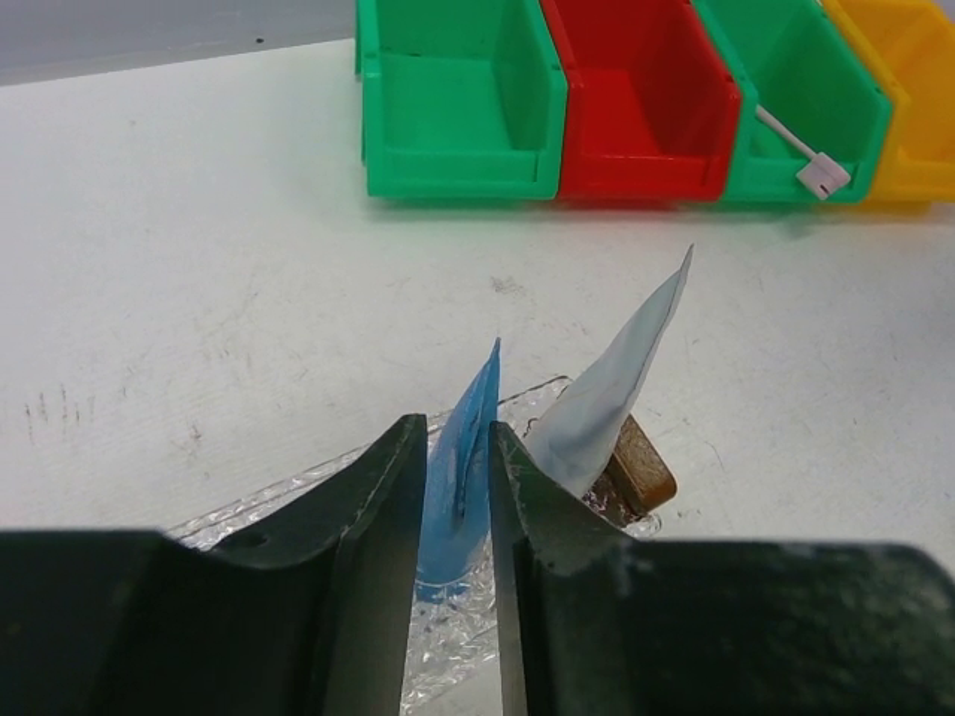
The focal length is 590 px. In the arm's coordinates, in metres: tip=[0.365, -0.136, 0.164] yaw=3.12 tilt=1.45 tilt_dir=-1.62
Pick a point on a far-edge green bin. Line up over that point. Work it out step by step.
Far-edge green bin: pixel (463, 75)
Where the gripper would land: (454, 432)
Gap right in the picture ≈ 0.014 m
Gap up in the picture ≈ 0.369 m
Picture right, in the arm's axes = (cos(yaw), sin(yaw)) = (cos(3.12), sin(3.12)) = (-1.000, 0.022)
Picture up, in the arm's axes = (-sin(yaw), cos(yaw)) = (-0.022, -1.000)
Move = gap right · picture right + gap up · picture up = 0.014 · (-1.000, 0.022) + 0.369 · (-0.022, -1.000) = (-0.022, -0.369) m
Goal = tip + move = (0.365, -0.136) + (-0.022, -0.369) = (0.343, -0.505) m
Length of the move = √((-0.022)² + (-0.369)²) = 0.370 m
Lined up already (within 0.02 m)? 0.370 ≥ 0.02, so no
